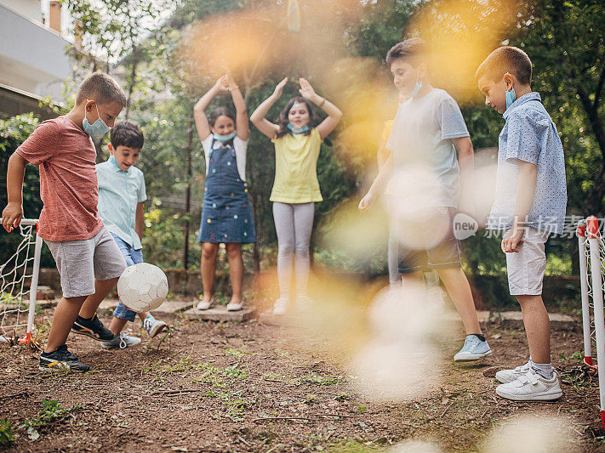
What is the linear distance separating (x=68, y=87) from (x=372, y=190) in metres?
4.18

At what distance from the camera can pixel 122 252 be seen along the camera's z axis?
11.1 feet

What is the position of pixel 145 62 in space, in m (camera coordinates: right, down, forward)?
(-1.96, -2.05, 5.74)

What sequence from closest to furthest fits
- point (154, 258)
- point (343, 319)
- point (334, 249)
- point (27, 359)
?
1. point (27, 359)
2. point (343, 319)
3. point (334, 249)
4. point (154, 258)

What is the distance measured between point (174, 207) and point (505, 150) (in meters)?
4.77

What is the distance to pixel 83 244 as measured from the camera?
2762 mm

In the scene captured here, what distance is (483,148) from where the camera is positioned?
14.3ft

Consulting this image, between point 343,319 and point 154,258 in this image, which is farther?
point 154,258

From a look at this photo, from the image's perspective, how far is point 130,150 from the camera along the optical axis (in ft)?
11.5

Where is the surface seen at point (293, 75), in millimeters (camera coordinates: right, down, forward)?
(-92, -1648, 5007)

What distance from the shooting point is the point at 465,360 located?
8.97 ft

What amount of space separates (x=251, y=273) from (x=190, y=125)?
182 cm

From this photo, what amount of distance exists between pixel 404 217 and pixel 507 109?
0.97m

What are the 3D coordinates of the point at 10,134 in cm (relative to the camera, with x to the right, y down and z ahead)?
(-322, -102, 507)

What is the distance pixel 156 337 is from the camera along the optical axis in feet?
11.8

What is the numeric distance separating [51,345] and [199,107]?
244 cm

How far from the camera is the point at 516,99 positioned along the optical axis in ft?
7.80

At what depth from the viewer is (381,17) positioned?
15.1ft

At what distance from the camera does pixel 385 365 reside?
2.81 m

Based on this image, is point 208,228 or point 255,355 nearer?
point 255,355

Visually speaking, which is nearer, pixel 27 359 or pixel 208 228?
pixel 27 359

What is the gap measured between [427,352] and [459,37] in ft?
9.79

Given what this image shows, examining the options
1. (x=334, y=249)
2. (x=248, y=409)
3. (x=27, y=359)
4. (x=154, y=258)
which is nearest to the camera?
(x=248, y=409)
